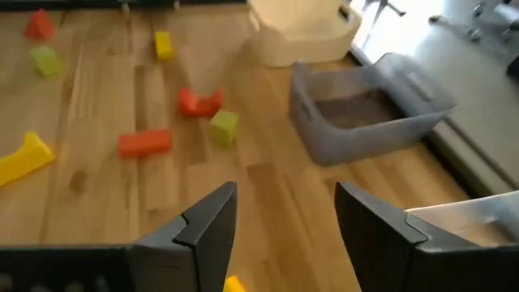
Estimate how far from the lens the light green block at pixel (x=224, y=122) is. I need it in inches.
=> ~14.0 in
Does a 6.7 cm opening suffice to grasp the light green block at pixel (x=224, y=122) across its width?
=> yep
